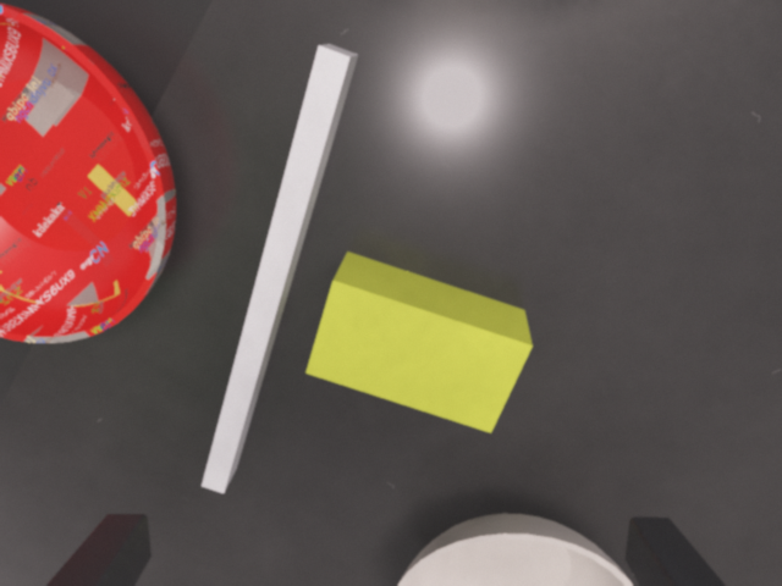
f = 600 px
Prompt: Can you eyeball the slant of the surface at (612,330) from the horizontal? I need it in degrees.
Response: 0

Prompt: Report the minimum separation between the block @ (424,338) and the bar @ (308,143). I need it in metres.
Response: 0.018

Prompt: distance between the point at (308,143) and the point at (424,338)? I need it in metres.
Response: 0.082

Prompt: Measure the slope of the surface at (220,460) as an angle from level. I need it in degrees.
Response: 0

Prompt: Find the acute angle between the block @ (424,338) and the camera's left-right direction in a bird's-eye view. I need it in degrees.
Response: 17

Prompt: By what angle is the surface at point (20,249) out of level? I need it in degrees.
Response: 28

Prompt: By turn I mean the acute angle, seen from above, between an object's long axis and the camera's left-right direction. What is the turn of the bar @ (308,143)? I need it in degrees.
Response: 71

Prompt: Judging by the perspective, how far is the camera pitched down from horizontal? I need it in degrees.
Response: 65

